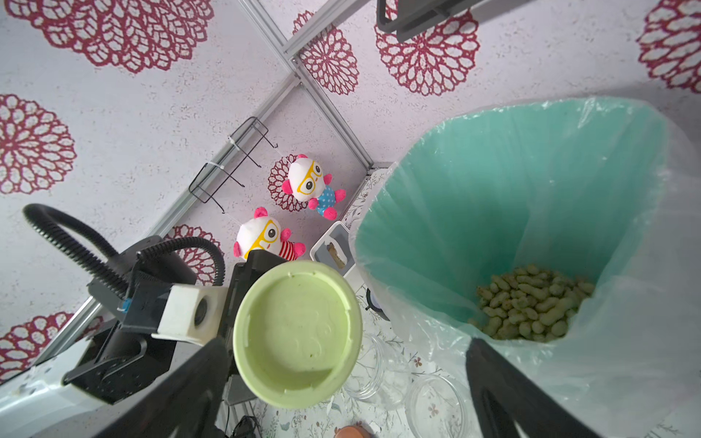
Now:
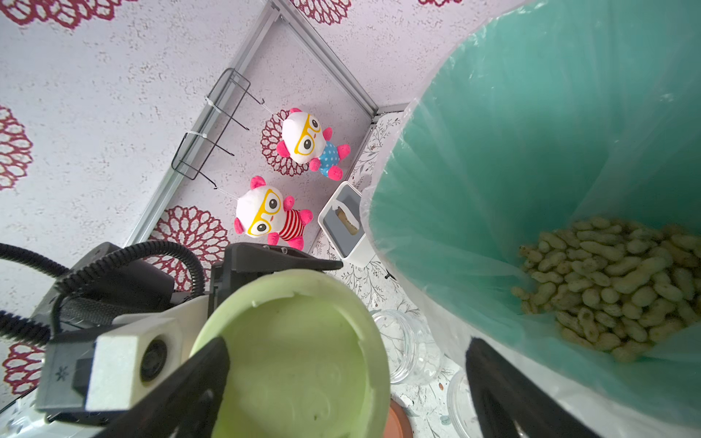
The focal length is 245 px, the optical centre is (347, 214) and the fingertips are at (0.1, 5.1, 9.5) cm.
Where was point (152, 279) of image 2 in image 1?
[181, 270]
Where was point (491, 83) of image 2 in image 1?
[449, 158]
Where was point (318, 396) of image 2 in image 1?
[314, 342]
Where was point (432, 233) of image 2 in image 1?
[404, 261]
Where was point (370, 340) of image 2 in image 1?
[354, 309]
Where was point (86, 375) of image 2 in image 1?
[160, 310]
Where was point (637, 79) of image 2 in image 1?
[537, 169]
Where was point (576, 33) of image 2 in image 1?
[499, 135]
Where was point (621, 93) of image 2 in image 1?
[531, 176]
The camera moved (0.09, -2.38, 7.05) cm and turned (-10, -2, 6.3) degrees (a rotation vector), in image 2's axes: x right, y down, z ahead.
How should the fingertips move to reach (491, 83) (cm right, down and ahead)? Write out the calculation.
Match in image 1: (449, 158)
Lens distortion: small
Corrected for the turn = (449, 158) rotated by (10, 2, -6.3) degrees = (456, 97)
Parallax in x = 456 - 491 = -35 px
Pixels from centre = 456 - 347 = 109 px
Depth = (focal length * move right - pixels from centre * move ahead) / parallax = (245 * 0.09 - 109 * 7.05) / (-35) = (22.05 - 768.45) / (-35) = -746.4 / (-35) = 21.3 cm
Right of the camera ~ 12.5 cm
Down from the camera ~ -10.6 cm
From the fingertips = (right, down, depth) - fingertips = (12.5, -10.6, 21.3) - (0.1, 5.1, 9.5) = (12.4, -15.7, 11.8) cm
Would the fingertips close on that exact spot? no
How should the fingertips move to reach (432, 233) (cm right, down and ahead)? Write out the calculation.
Match in image 1: (404, 261)
Lens distortion: small, but non-square pixels can throw off triangulation
Depth ~ 24.4 cm
Right of the camera = (x - centre x) * depth / focal length = (432 - 347) * 24.4 / 245 = 8.5 cm
Down from the camera = (y - centre y) * depth / focal length = (233 - 214) * 24.4 / 245 = 1.9 cm
From the fingertips = (right, down, depth) - fingertips = (8.5, 1.9, 24.4) - (0.1, 5.1, 9.5) = (8.4, -3.2, 14.9) cm
Would the fingertips close on that exact spot? no
